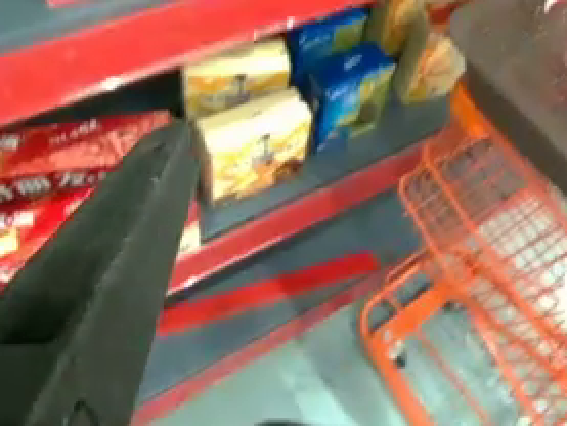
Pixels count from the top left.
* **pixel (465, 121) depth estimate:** 622 mm.
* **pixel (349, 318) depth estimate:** 1191 mm.
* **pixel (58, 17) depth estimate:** 399 mm.
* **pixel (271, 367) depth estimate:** 1153 mm.
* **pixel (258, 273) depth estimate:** 1119 mm.
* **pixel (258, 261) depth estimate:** 1126 mm.
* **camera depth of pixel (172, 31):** 432 mm.
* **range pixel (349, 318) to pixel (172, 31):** 836 mm.
